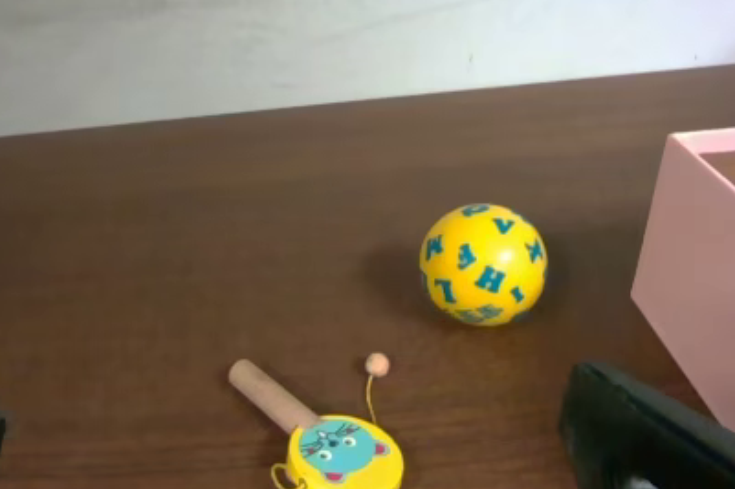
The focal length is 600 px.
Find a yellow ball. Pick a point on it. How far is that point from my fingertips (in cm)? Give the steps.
Where the fingertips would meet: pixel (282, 394), depth ≈ 9.5 cm
Yellow ball: pixel (481, 259), depth ≈ 31.4 cm
Ahead = object depth - fingertip depth = 31.4 - 9.5 = 21.9 cm
Right of the fingertips ≈ 10.3 cm
Down from the fingertips ≈ 0.6 cm
Distance = √(ahead² + right² + down²) = √(21.9² + 10.3² + 0.6²) = 24.2 cm
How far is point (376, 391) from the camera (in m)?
0.309
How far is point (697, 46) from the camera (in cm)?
60.2
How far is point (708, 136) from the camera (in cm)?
27.9
